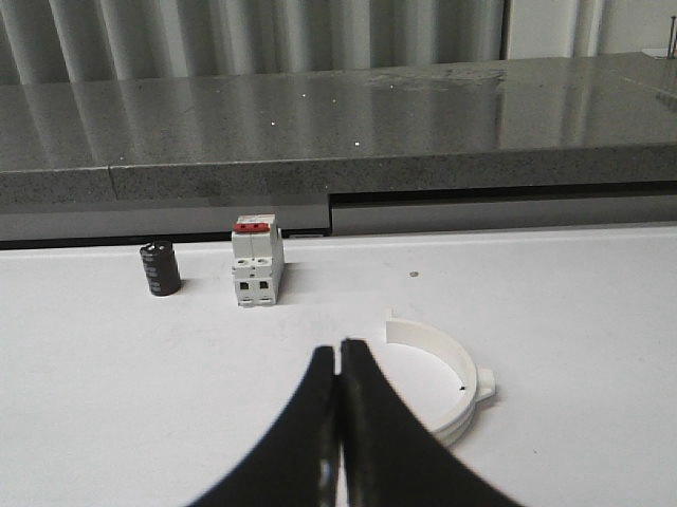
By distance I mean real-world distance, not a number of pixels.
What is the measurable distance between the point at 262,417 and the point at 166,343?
0.127 m

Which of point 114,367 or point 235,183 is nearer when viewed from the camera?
point 114,367

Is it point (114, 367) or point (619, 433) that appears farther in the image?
point (114, 367)

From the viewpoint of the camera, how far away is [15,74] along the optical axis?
109.6 centimetres

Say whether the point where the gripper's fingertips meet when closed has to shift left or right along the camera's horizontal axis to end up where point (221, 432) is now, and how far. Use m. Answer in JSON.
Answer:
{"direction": "left", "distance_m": 0.079}

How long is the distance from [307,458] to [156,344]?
1.314 feet

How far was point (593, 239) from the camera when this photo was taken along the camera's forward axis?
0.559 m

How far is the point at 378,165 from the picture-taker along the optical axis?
1.781 ft

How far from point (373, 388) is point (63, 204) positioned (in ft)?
1.988

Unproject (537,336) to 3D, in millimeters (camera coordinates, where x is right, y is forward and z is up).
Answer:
(162, 420, -76)

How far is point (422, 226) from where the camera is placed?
1.954 feet

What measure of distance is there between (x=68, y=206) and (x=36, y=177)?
54 mm

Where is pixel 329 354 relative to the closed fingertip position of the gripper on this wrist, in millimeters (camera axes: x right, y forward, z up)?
(-4, -9, 8)

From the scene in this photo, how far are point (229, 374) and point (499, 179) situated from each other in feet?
1.101

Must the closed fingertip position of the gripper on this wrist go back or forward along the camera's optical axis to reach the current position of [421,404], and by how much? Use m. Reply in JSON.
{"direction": "forward", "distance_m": 0.245}

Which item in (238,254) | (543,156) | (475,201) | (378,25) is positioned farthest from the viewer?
(378,25)

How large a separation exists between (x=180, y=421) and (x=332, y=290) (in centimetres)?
18.8

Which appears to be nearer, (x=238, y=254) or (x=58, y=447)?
(x=58, y=447)

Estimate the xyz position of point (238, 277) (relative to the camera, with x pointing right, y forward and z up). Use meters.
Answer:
(-0.086, 0.465, -0.032)

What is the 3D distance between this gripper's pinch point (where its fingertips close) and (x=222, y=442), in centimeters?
25.8

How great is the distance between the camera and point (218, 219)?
59.6cm

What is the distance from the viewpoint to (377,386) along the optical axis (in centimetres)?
9.2

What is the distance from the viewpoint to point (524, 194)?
58.2 centimetres

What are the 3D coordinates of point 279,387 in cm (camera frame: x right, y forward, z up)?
(-4.1, 38.5, -10.8)

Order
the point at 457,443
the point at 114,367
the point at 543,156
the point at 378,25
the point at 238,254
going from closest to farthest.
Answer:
the point at 457,443, the point at 114,367, the point at 238,254, the point at 543,156, the point at 378,25

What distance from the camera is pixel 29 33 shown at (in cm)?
105.5

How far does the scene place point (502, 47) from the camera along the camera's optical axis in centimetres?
106.2
